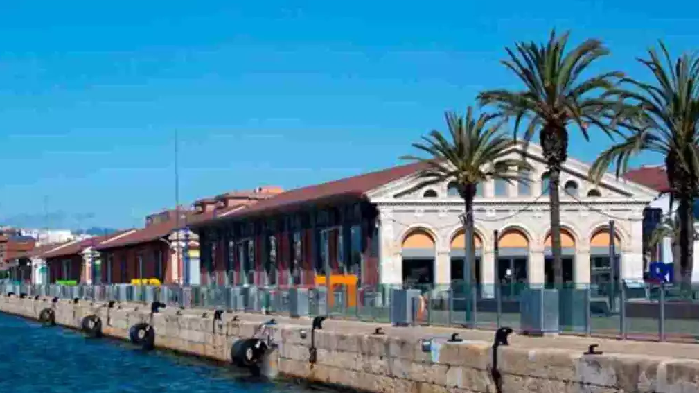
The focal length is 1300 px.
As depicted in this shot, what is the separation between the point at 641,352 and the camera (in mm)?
24299

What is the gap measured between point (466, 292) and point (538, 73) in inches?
616

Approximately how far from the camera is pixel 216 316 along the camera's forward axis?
152ft

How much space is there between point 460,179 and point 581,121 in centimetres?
1617

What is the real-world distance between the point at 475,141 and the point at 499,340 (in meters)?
38.9

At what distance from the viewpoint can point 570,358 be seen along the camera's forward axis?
2255 centimetres

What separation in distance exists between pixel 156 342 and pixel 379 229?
20.4 metres

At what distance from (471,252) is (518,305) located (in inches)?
1152

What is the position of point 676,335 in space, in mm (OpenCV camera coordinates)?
(6591, 2807, 26384)

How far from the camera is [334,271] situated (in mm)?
78218

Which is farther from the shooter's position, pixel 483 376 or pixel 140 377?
pixel 140 377

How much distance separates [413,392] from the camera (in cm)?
2883

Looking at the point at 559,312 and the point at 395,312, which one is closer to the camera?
the point at 559,312

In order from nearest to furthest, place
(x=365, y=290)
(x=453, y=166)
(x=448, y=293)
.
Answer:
(x=448, y=293), (x=365, y=290), (x=453, y=166)

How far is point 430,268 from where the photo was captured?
75132 mm

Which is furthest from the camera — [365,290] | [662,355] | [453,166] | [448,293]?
[453,166]

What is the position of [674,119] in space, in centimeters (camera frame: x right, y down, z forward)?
(1113, -263, 4476)

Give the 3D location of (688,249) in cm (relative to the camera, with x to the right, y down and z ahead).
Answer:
(1210, 190, 4663)

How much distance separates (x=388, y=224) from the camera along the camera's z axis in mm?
73255

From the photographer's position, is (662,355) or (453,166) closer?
(662,355)

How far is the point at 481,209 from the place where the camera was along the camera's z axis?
247 feet

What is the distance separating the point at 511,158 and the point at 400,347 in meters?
45.1

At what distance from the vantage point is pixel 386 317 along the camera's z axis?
39868 millimetres
